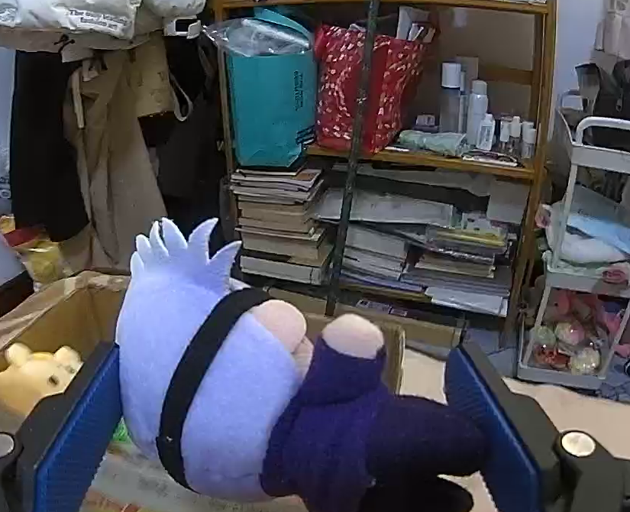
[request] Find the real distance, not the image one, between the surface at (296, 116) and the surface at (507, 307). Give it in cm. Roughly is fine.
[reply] My estimate is 62 centimetres.
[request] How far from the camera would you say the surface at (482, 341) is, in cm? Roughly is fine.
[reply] I'd say 104 centimetres.
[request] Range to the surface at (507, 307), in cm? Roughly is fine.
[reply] Roughly 99 centimetres from the viewpoint.
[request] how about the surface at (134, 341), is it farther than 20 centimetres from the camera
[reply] nope
